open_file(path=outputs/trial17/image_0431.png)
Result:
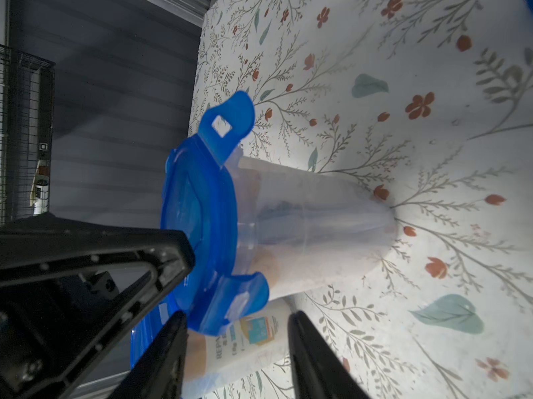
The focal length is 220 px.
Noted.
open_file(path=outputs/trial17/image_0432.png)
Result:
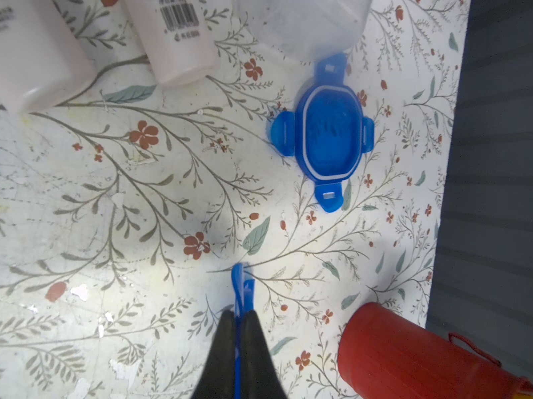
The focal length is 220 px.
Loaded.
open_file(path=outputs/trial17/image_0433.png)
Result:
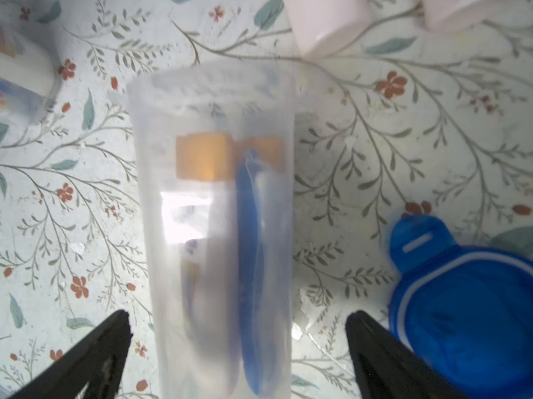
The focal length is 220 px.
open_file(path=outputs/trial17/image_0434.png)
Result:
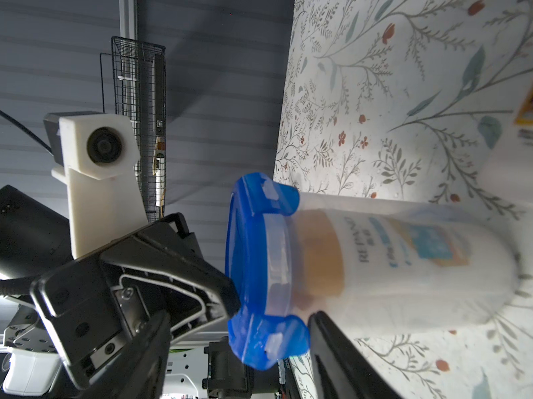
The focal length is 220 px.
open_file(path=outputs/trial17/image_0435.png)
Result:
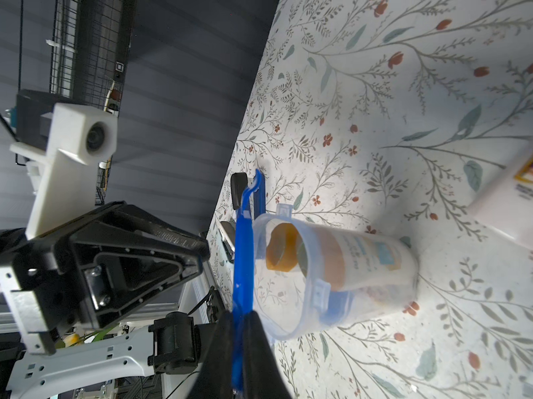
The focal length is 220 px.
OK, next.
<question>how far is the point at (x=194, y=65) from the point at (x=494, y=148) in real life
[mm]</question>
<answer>530 mm</answer>
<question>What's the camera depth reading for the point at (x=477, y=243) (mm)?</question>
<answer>191 mm</answer>
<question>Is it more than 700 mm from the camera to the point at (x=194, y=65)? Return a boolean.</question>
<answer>false</answer>
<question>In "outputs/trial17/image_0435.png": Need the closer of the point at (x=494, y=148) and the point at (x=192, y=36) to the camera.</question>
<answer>the point at (x=494, y=148)</answer>
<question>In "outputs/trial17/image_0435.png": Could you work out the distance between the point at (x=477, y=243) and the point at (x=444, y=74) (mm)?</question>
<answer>140 mm</answer>
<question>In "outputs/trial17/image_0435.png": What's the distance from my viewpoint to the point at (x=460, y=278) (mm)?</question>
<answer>195 mm</answer>
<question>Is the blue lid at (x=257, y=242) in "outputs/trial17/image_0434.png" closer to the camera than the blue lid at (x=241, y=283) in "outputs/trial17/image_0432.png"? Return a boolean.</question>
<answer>true</answer>
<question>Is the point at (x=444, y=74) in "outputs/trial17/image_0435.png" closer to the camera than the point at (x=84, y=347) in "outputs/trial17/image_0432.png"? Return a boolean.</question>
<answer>false</answer>
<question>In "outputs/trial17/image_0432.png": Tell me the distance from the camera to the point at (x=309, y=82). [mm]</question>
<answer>200 mm</answer>
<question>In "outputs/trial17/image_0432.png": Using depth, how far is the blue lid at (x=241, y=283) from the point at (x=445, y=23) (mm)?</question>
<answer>406 mm</answer>
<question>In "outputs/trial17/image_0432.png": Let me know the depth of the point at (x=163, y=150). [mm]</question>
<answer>137 mm</answer>
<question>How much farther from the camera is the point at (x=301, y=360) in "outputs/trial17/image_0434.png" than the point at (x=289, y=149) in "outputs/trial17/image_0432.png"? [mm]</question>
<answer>192 mm</answer>
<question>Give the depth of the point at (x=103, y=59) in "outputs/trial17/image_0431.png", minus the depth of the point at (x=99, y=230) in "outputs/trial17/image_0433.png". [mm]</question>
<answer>298 mm</answer>
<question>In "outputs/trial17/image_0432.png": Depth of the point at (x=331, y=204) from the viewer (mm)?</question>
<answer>224 mm</answer>
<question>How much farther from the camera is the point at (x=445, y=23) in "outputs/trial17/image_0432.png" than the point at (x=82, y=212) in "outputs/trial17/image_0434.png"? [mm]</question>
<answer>202 mm</answer>
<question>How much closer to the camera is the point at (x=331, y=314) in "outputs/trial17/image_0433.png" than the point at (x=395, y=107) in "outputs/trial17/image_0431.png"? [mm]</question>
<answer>27 mm</answer>
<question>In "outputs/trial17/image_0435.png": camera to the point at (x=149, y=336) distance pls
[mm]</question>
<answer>379 mm</answer>
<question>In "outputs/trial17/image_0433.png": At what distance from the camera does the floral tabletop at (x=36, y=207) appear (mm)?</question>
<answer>174 mm</answer>
